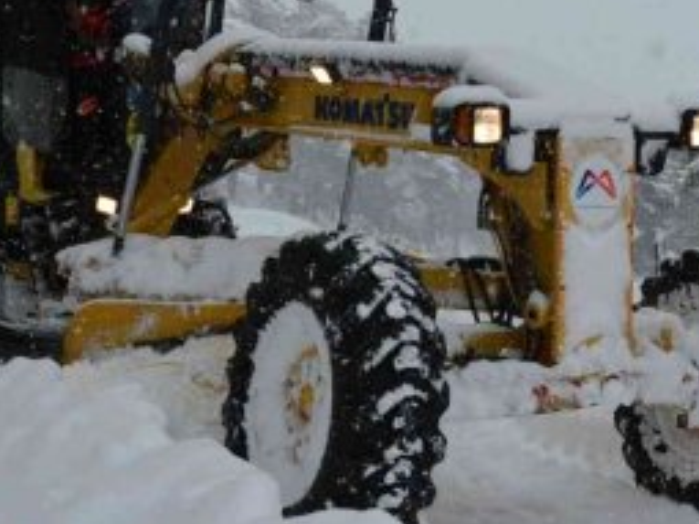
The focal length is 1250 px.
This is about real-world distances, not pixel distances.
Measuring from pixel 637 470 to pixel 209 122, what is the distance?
2643mm

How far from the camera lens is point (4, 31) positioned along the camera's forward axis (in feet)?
25.4

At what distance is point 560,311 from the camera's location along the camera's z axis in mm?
4498

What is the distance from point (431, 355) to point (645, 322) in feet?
3.83

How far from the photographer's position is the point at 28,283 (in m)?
7.70

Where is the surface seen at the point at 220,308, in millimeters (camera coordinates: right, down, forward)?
(-552, 197, 5546)

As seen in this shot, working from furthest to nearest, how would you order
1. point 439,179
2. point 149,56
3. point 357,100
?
point 439,179
point 149,56
point 357,100

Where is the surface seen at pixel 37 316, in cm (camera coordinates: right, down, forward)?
(-180, 31, 753)

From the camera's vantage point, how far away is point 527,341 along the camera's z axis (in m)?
4.68

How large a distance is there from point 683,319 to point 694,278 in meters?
0.18

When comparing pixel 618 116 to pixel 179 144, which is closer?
pixel 618 116

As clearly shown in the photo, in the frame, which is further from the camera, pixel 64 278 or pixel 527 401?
pixel 64 278

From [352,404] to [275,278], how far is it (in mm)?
712

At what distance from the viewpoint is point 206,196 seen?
834 centimetres

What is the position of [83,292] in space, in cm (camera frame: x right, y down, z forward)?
(-134, 14, 653)

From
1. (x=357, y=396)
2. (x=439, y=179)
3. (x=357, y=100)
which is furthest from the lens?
(x=439, y=179)

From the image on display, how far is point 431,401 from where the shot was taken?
13.5 ft

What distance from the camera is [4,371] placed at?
16.6 ft

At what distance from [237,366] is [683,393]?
1.71m

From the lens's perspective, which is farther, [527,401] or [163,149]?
[163,149]

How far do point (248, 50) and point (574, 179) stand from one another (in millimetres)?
2014

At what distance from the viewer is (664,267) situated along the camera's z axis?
5.36 m

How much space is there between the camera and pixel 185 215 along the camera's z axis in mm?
7602
